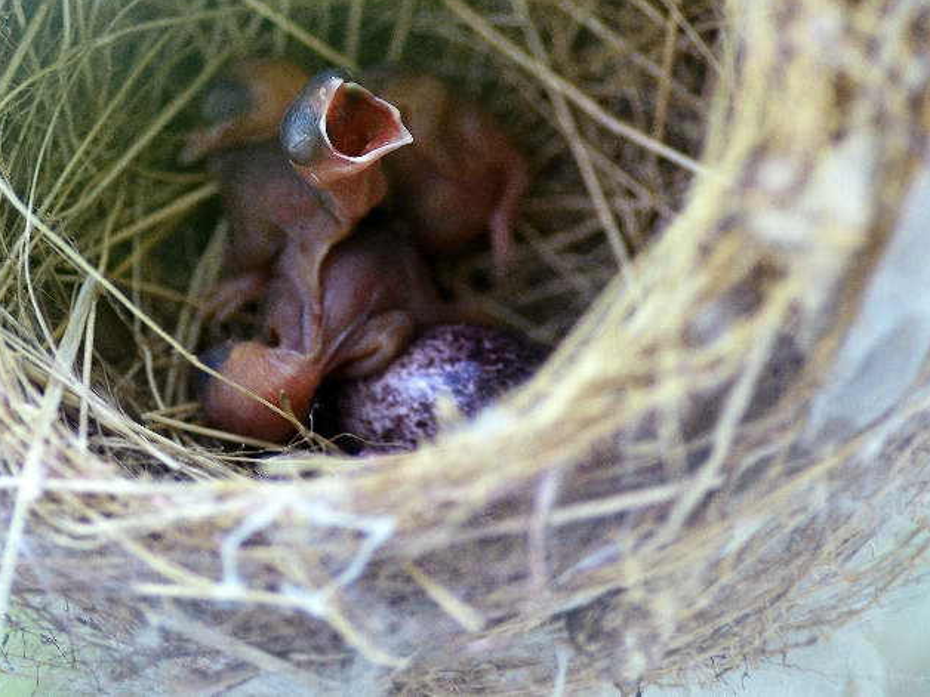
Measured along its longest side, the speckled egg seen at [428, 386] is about 0.019 m.
